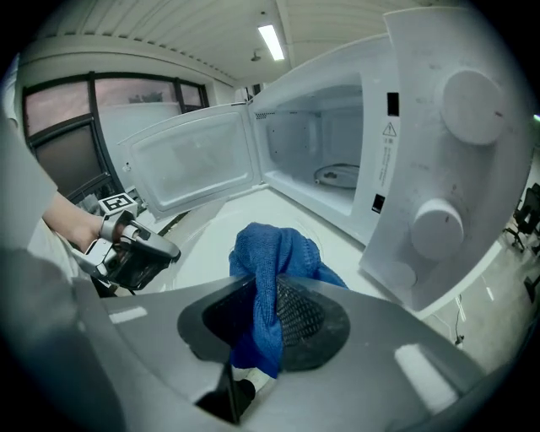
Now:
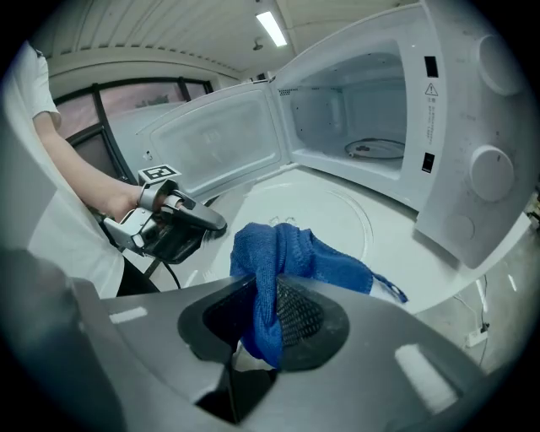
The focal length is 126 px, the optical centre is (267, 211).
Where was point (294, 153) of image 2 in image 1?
[266, 174]
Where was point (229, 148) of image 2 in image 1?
[204, 165]
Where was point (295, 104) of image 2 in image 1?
[272, 127]
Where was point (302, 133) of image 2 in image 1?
[276, 155]
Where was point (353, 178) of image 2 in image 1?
[312, 207]
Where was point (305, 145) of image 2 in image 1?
[277, 167]
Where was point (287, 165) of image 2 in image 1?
[259, 185]
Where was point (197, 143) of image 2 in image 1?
[174, 158]
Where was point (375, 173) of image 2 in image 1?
[330, 206]
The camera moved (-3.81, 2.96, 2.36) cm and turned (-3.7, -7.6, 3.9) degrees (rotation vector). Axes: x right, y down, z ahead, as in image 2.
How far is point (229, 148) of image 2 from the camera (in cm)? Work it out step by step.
In image 1: (204, 165)
Lens distortion: too large to triangulate
Depth by eye ≈ 29.4 cm
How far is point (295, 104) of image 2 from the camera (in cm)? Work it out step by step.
In image 1: (272, 127)
Lens distortion: too large to triangulate
Depth by eye ≈ 29.1 cm
